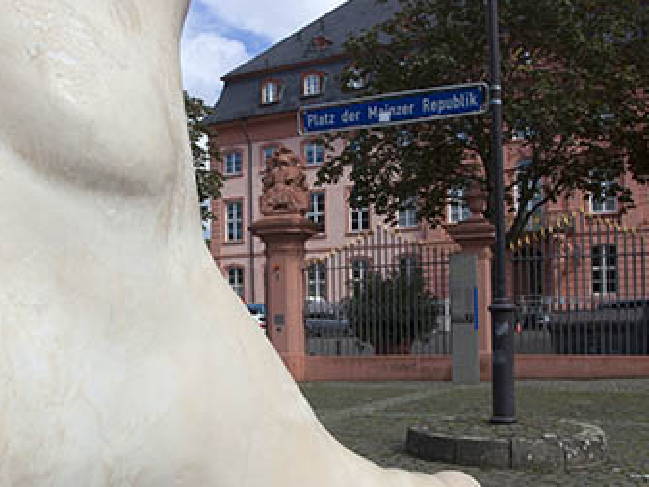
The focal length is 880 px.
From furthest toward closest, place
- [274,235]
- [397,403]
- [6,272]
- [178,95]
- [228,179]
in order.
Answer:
[228,179] → [274,235] → [397,403] → [178,95] → [6,272]

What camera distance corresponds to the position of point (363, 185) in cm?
1645

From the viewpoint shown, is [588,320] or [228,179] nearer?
[588,320]

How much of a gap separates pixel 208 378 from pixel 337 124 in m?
6.28

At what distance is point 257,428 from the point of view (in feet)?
4.79

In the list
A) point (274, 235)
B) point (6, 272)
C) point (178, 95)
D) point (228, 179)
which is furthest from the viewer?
point (228, 179)

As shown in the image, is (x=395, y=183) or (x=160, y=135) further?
(x=395, y=183)

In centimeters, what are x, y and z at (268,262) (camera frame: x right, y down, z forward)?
(-96, 34, 1476)

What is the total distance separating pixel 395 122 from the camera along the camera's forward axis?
7.30m

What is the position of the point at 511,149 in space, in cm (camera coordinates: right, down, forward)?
(402, -200, 1999)

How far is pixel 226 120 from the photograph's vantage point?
4375 centimetres

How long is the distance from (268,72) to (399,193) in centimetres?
2869

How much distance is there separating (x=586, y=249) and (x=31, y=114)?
1545 cm

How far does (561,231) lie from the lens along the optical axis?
14818mm

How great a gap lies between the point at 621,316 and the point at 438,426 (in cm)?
830

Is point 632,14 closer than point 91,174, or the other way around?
point 91,174

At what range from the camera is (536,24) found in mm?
15214

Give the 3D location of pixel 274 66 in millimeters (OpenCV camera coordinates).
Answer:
(-2537, -8473, 43799)

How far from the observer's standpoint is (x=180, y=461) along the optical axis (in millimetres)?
1294

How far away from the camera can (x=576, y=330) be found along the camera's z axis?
14764 millimetres

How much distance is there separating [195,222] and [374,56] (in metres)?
15.1

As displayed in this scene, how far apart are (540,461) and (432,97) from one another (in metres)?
2.97

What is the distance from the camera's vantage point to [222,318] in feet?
4.91
